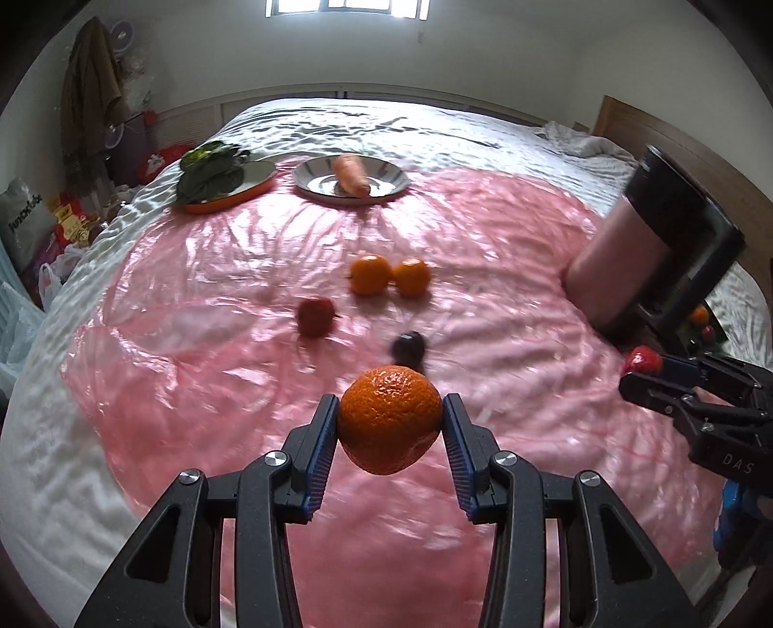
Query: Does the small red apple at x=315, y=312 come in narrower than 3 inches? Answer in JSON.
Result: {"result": true}
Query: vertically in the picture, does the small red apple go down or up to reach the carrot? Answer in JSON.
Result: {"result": "up"}
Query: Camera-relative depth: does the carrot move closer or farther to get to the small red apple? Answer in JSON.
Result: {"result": "closer"}
